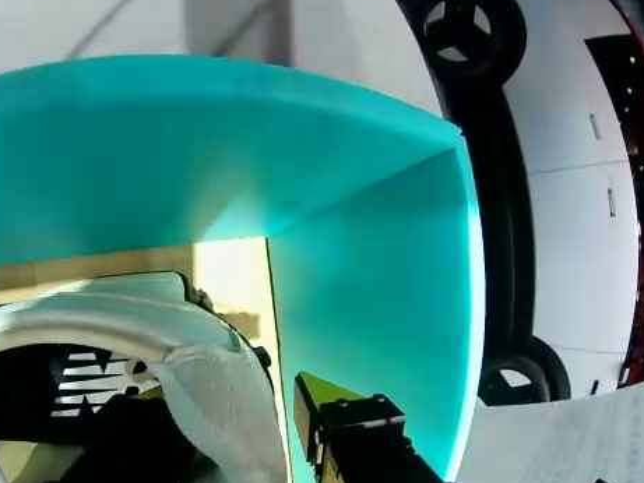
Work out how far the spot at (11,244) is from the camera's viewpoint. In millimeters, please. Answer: 68 millimeters
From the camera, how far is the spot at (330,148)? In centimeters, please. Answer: 7.0 centimeters
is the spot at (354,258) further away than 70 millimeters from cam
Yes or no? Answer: yes
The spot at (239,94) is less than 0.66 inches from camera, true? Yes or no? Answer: no
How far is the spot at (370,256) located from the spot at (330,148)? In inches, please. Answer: 2.1 inches
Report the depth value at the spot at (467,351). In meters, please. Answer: 0.079 meters
